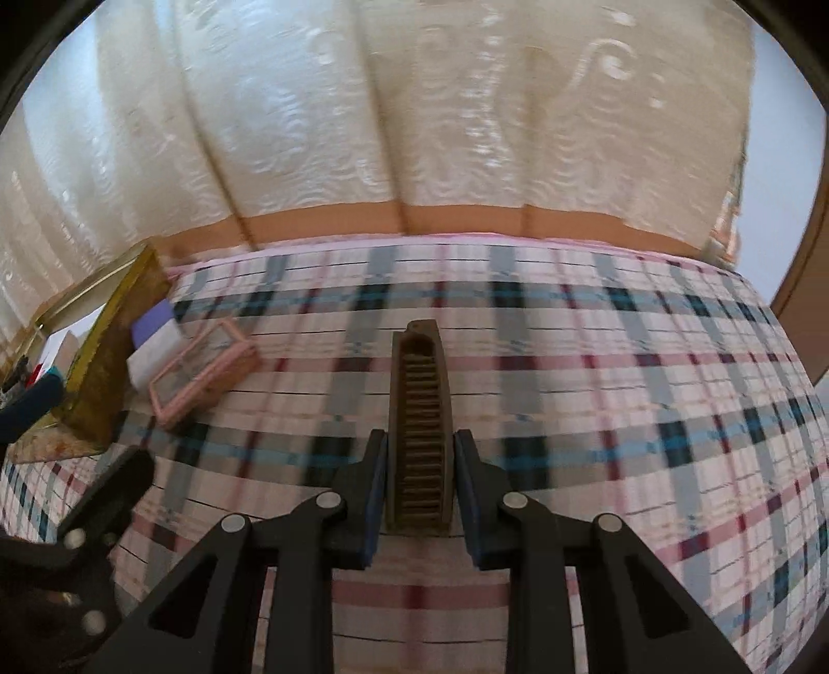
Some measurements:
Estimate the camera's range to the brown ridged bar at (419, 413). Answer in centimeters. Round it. 13
